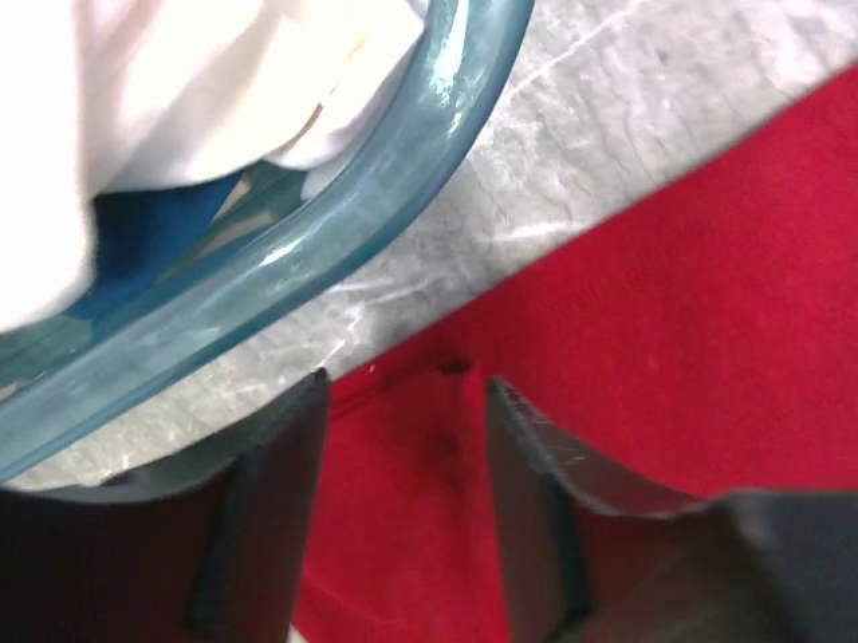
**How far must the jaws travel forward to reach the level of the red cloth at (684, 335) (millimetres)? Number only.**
37

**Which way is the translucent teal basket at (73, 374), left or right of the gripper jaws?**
left

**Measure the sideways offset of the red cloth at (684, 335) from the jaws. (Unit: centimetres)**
right: 9.8

